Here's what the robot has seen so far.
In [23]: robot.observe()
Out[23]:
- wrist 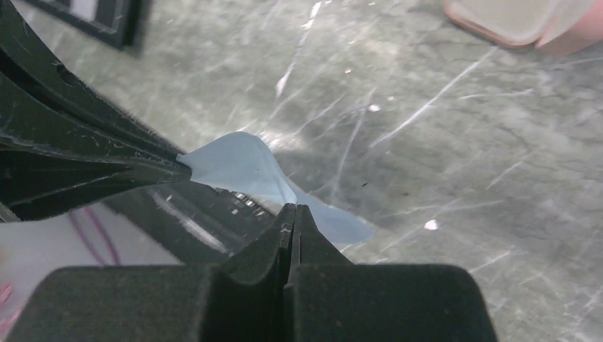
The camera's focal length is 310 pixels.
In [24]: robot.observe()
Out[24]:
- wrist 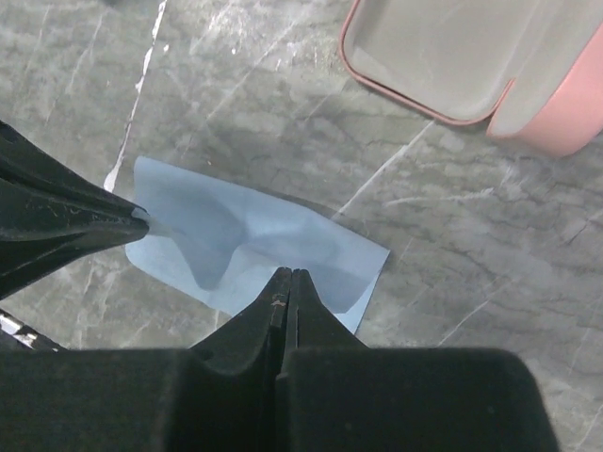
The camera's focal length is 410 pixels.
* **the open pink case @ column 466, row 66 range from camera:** 16.4 cm
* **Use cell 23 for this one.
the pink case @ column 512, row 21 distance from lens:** 20.7 cm
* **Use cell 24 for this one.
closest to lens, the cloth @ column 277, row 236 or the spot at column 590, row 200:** the spot at column 590, row 200
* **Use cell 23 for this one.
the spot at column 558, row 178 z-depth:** 21.4 cm
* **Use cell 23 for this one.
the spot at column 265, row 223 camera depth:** 31.2 cm
